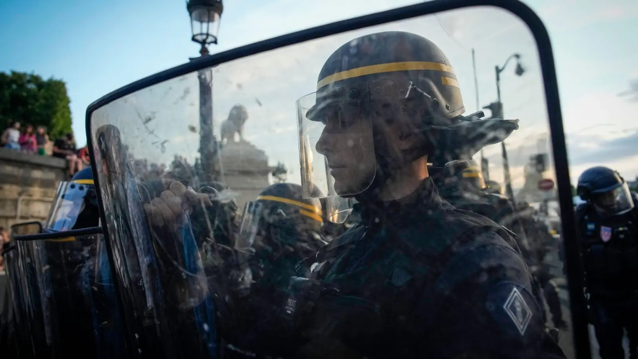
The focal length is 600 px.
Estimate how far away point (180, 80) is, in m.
1.148
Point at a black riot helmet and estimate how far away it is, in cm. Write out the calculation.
Location: (379, 106)
Endpoints: (300, 137), (516, 121)
Apparent span = √((516 - 300)² + (137 - 121)²) = 217 px
Physical span ≈ 41.9 cm
Distance = focal length × physical span / apparent span = 600 × 41.9 / 217 = 115.9 cm
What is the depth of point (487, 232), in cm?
107.4
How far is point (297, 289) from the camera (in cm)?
112.5
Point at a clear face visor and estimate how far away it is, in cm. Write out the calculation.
Location: (347, 137)
Endpoints: (307, 197), (387, 80)
Apparent span = √((387 - 307)² + (197 - 80)²) = 142 px
Physical span ≈ 27.5 cm
Distance = focal length × physical span / apparent span = 600 × 27.5 / 142 = 116.2 cm
